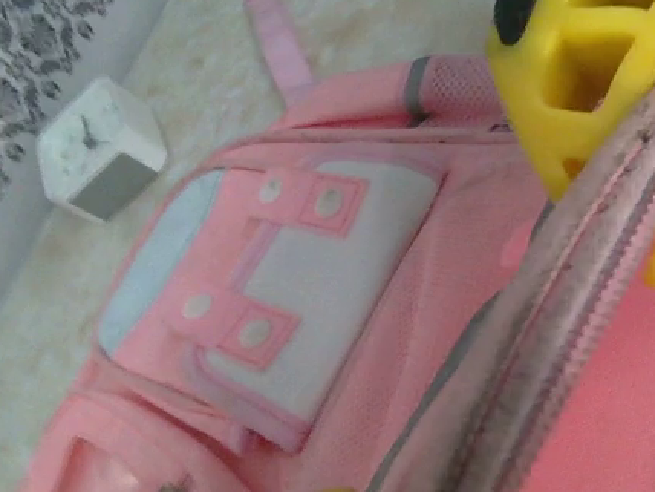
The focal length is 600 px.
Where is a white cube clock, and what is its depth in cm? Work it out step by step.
Pixel: (101, 150)
Opposite edges: (52, 200), (146, 106)
Apparent size = sqrt((146 - 52)**2 + (200 - 106)**2) = 133 px
Actual size ~ 10.1 cm
Depth = focal length * actual size / apparent size = 600 * 10.1 / 133 = 45.6 cm
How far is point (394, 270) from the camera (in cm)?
20.2
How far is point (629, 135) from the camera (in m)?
0.072
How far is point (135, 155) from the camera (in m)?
0.430
